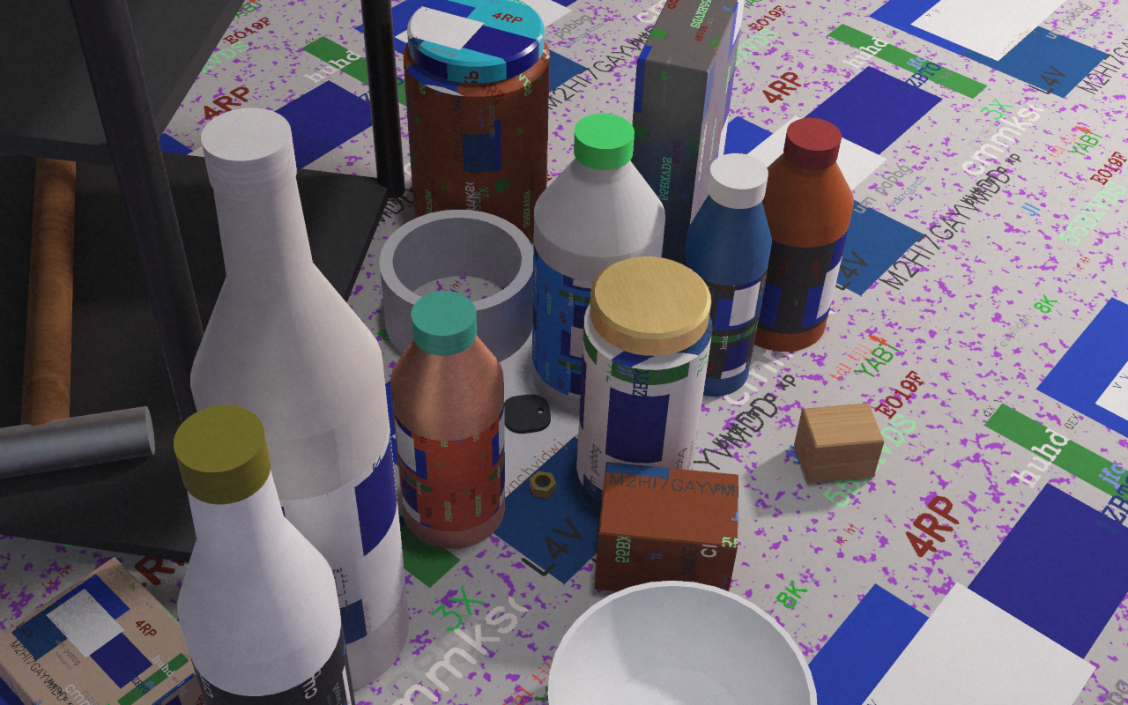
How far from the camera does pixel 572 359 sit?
0.743m

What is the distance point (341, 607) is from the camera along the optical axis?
1.958 ft

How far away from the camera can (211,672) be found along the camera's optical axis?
1.675 feet

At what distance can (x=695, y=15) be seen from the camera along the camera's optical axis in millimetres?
749

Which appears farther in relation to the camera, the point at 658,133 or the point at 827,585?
the point at 658,133

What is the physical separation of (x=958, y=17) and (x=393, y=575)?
0.719m

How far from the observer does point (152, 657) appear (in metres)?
0.623

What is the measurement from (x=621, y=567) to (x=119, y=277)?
0.376m

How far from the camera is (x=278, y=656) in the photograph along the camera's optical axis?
0.500 meters

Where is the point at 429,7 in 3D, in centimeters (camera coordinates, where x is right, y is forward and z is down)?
(-8.0, 80.4, -20.6)

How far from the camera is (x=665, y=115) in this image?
0.737m

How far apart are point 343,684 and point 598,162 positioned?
0.280m

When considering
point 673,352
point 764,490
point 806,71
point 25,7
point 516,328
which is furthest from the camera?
point 806,71

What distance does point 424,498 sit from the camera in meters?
0.680

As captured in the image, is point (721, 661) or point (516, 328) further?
point (516, 328)

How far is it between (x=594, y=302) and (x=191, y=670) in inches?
9.96

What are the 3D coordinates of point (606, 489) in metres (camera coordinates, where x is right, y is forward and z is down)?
(0.021, 0.675, 0.069)

